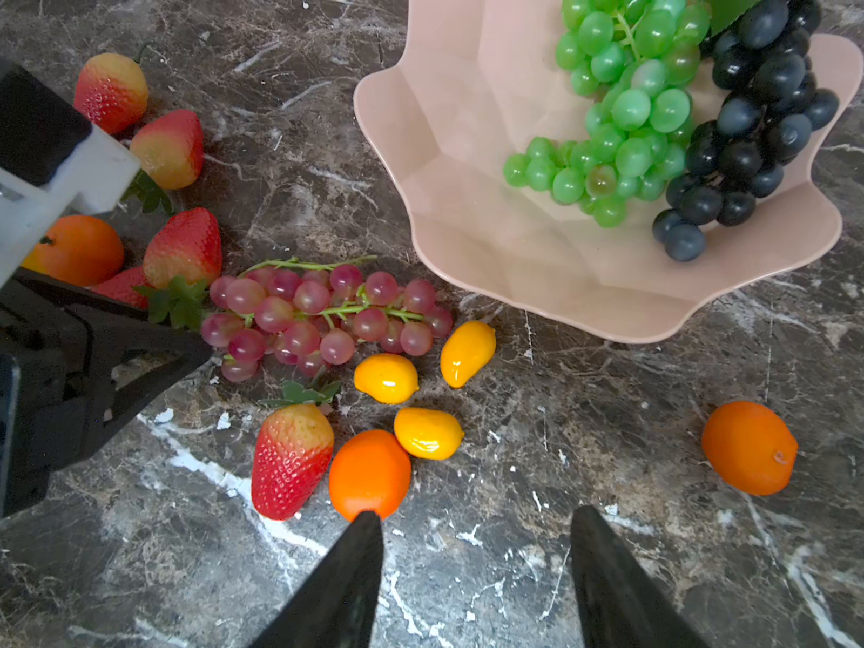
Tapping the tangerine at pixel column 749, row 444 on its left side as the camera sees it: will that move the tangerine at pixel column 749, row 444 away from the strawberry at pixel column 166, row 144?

Yes

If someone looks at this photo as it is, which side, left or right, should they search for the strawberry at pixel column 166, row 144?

Left

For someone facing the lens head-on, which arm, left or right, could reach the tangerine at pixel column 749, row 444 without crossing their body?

Left

